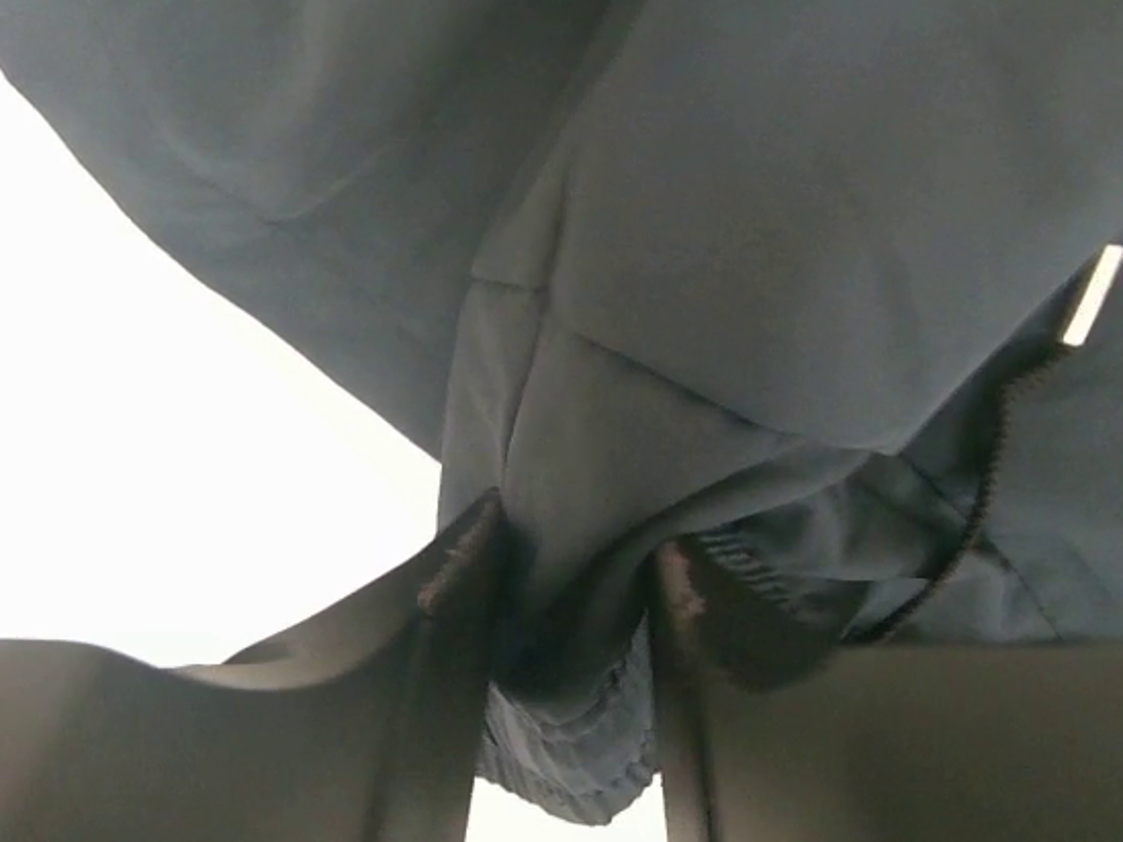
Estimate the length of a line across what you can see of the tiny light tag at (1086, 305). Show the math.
Real size ≈ 2.2 cm
Endpoints: (1068, 347), (1114, 246)
Size in the image = √((1114 - 1068)² + (347 - 246)²) = 111 px
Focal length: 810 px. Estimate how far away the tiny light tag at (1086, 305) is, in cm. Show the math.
Depth = focal length · real size / size in the image = 810 · 2.2 / 111 = 16.1 cm
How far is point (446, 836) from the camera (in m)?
0.10
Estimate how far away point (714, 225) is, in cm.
12.4
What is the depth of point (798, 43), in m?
0.12
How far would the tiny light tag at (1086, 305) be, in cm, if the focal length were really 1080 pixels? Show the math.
Depth = focal length · real size / size in the image = 1080 · 2.2 / 111 = 21.4 cm
